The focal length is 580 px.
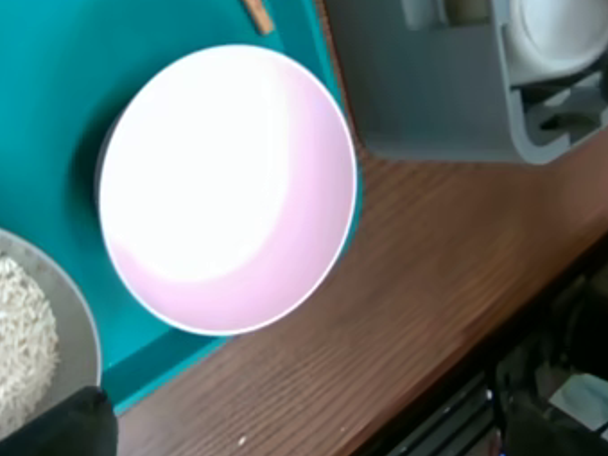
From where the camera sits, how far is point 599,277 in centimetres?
46.2

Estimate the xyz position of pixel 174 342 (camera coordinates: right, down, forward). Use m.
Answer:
(-0.062, 0.055, 0.283)

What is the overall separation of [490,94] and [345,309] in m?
0.158

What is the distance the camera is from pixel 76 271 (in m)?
0.259

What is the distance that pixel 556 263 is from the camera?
0.476 meters

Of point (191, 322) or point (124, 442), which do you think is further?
point (124, 442)

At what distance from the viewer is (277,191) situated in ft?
0.948

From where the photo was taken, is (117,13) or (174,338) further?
(174,338)

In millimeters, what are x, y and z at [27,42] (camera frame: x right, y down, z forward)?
(-109, -74, 230)

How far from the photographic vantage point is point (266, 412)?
13.19 inches

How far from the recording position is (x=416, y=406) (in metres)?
0.405

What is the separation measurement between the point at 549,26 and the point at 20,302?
253mm

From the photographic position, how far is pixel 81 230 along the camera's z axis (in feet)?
0.840

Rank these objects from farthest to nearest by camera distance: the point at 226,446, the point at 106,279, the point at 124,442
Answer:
the point at 226,446 → the point at 124,442 → the point at 106,279

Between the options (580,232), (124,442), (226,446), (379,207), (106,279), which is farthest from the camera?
(580,232)

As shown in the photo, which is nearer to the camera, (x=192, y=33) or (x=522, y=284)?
(x=192, y=33)

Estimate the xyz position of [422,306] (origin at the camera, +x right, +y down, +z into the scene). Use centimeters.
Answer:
(8.0, 5.2, 39.3)

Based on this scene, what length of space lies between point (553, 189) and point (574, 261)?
74 millimetres

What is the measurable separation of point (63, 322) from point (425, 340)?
25.0 centimetres

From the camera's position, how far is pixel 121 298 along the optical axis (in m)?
0.271

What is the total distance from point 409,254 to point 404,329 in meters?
0.051

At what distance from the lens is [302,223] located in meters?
0.287

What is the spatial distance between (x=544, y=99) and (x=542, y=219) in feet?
0.484
